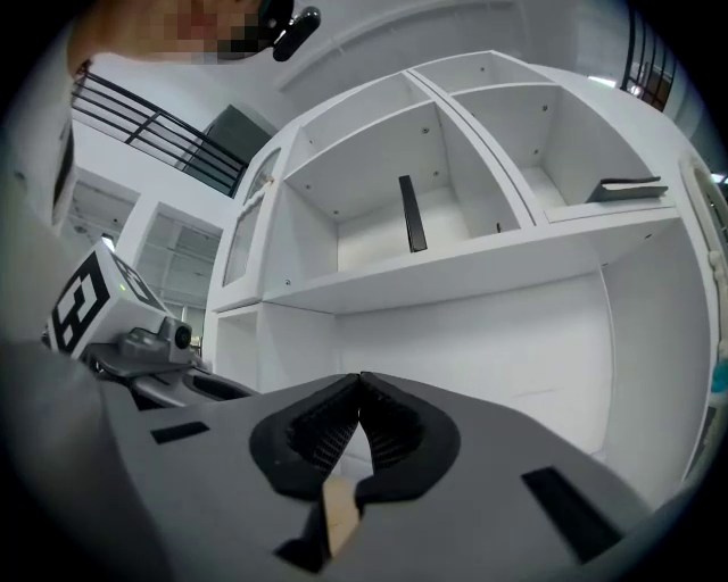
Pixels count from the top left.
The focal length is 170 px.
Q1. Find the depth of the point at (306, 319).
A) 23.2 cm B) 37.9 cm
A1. B)

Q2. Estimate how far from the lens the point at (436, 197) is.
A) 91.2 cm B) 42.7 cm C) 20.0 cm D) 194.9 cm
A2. B)

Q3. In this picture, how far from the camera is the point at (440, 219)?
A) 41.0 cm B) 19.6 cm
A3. A)

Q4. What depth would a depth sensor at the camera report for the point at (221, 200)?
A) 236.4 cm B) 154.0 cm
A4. B)

